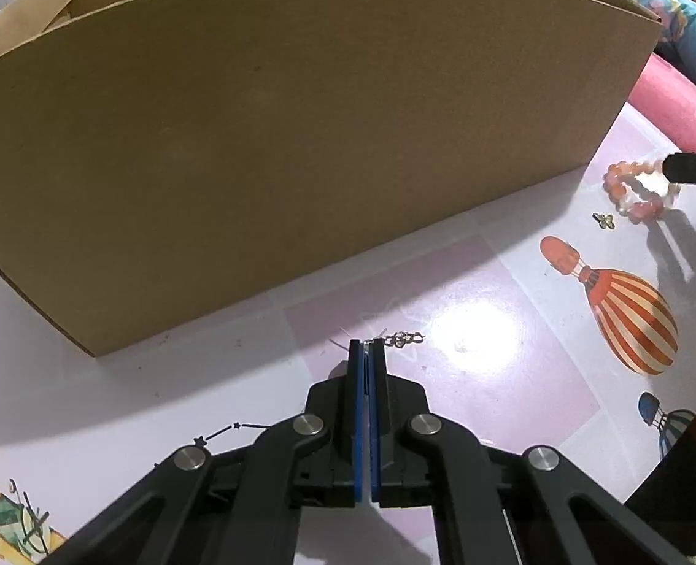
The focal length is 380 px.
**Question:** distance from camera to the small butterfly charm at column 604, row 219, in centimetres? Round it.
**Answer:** About 18 cm.

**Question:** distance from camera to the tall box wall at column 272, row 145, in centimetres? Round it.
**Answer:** About 9 cm.

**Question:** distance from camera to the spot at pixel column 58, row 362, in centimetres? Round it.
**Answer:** About 12 cm.

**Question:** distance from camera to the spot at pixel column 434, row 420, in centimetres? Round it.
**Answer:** About 8 cm.

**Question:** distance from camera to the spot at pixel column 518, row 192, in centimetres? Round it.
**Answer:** About 18 cm.

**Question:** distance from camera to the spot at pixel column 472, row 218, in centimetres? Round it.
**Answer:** About 17 cm.

